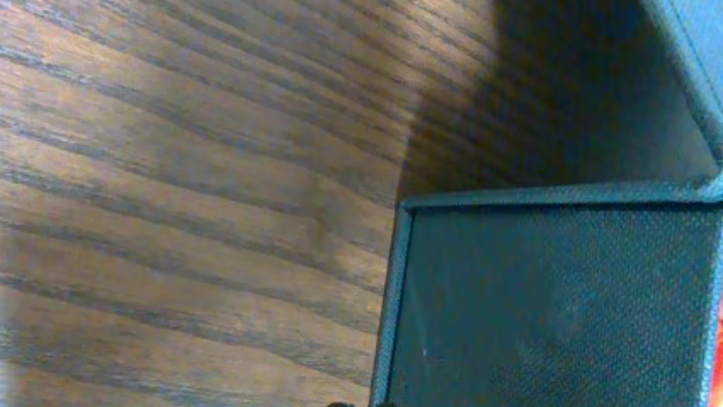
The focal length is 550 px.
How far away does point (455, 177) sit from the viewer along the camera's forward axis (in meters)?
0.156

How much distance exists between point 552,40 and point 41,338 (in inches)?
6.34

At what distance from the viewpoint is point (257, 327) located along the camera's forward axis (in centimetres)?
12.7

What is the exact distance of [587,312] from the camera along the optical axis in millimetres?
94

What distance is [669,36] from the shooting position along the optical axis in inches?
3.46

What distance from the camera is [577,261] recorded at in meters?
0.097

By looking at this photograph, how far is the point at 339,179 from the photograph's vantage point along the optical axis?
13.9 centimetres

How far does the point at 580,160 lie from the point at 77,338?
15.4cm

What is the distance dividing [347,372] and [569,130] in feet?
0.344

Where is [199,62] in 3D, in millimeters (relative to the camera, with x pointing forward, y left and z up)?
(122, 35, 31)

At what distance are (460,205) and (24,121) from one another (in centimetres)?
9.1

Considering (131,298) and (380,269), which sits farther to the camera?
(380,269)

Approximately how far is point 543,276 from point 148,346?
0.082m

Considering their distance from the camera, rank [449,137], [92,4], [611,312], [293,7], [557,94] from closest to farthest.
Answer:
[611,312]
[92,4]
[293,7]
[449,137]
[557,94]

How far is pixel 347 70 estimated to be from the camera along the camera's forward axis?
14.0 centimetres

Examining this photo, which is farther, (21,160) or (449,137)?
(449,137)

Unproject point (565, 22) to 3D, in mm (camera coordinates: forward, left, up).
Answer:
(179, -65, 57)

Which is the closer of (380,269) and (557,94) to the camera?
(380,269)

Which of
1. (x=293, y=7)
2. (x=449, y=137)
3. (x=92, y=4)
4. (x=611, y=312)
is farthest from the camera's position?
(x=449, y=137)

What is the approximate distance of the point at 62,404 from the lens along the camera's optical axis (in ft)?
0.351

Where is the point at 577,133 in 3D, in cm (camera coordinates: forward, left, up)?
(18.2, -7.1, 2.3)

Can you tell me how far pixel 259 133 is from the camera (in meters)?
0.128
